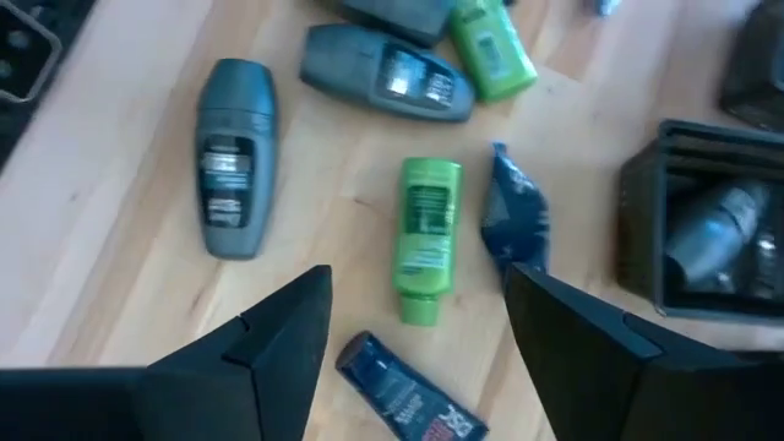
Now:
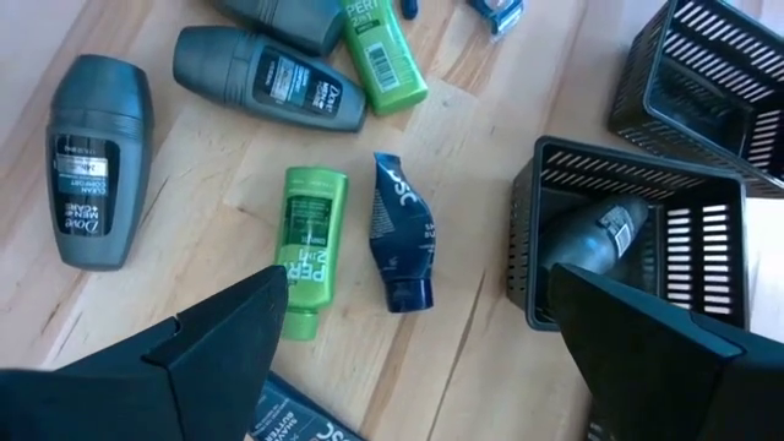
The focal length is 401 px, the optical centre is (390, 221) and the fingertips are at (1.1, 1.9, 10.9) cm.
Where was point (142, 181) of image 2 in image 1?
[273, 175]
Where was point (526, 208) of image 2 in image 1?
[644, 194]
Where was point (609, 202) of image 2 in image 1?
[728, 186]
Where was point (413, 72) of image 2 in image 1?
[521, 60]
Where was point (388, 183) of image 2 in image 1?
[506, 172]
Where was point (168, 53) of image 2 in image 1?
[288, 51]
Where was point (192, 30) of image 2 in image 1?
[317, 28]
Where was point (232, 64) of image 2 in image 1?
[355, 60]
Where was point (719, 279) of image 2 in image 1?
out of view
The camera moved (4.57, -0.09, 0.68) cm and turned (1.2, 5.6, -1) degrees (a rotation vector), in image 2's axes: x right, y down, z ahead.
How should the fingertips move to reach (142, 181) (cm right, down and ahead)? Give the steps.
Match in image 1: (273, 175)
Lens distortion: small
With the camera's turn undone = (273, 175) rotated by (-1.2, -5.6, 1) degrees = (230, 180)
Shift in x = 230 - 142 = 88 px
Pixels from centre = 230 - 390 = -160 px
Depth = (focal length * move right - pixels from centre * move ahead) / shift = (401 * 4.57 - (-160) * 0.68) / 88 = (1832.57 - (-108.8)) / 88 = 1941.37 / 88 = 22.1 cm
Right of the camera ~ -13.9 cm
Down from the camera ~ -2.2 cm
Offset = (right, down, depth) - fingertips = (-13.9, -2.2, 22.1) - (1.1, 1.9, 10.9) = (-15.0, -4.1, 11.2) cm
Is that point where the fingertips would close? no
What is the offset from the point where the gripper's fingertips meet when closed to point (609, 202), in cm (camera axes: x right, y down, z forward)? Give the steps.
Match in image 1: (728, 186)
Lens distortion: small
With the camera's turn undone = (728, 186) rotated by (-1.2, -5.6, 1) degrees = (666, 202)
Shift in x = 666 - 609 = 57 px
Pixels from centre = 666 - 390 = 276 px
Depth = (focal length * move right - pixels from centre * move ahead) / shift = (401 * 4.57 - 276 * 0.68) / 57 = (1832.57 - 187.68) / 57 = 1644.89 / 57 = 28.9 cm
Right of the camera ~ 16.0 cm
Down from the camera ~ -1.3 cm
Offset = (right, down, depth) - fingertips = (16.0, -1.3, 28.9) - (1.1, 1.9, 10.9) = (14.9, -3.2, 18.0) cm
Is that point where the fingertips would close? no
